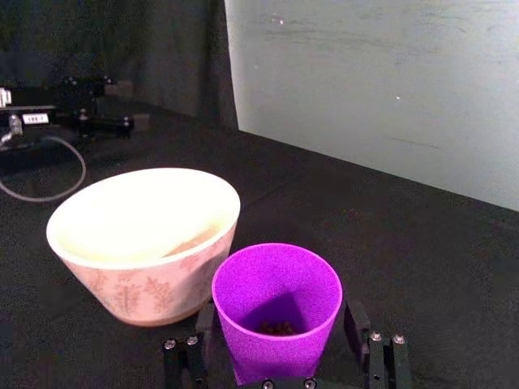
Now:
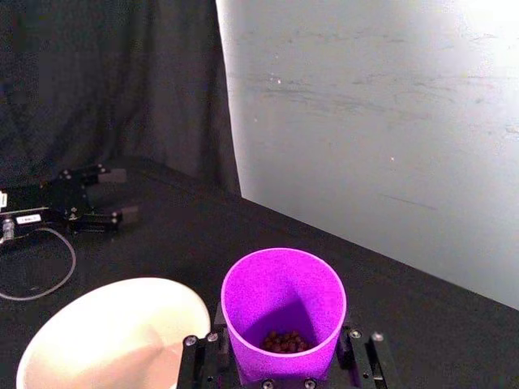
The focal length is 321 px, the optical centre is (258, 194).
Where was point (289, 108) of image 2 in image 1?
[292, 50]
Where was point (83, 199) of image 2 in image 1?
[92, 103]
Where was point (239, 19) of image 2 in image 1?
out of view
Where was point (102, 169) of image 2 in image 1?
[108, 80]
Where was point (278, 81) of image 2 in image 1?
[280, 22]
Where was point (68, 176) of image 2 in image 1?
[74, 82]
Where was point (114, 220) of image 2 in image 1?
[126, 124]
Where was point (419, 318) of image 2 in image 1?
[433, 222]
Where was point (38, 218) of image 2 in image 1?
[45, 119]
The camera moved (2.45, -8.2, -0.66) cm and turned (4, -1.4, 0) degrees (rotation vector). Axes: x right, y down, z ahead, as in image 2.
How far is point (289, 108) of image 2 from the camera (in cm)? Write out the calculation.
Same point in image 1: (292, 50)
Lens distortion: small
Corrected for the turn = (292, 50) rotated by (-4, 1.4, 0) degrees = (299, 76)
Disparity in y = 76 - 108 = -32 px
Pixels from centre = 76 - 194 = -118 px
Depth = (focal length * move down - pixels from centre * move ahead) / disparity = (321 * (-8.2) - (-118) * (-0.66)) / (-32) = (-2632.2 - 77.88) / (-32) = -2710.08 / (-32) = 84.7 cm
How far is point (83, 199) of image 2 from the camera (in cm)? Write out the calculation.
Same point in image 1: (92, 103)
Lens distortion: small
Corrected for the turn = (92, 103) rotated by (-4, 1.4, 0) degrees = (105, 128)
Disparity in y = 128 - 199 = -71 px
Pixels from centre = 128 - 194 = -66 px
Depth = (focal length * move down - pixels from centre * move ahead) / disparity = (321 * (-8.2) - (-66) * (-0.66)) / (-71) = (-2632.2 - 43.56) / (-71) = -2675.76 / (-71) = 37.7 cm
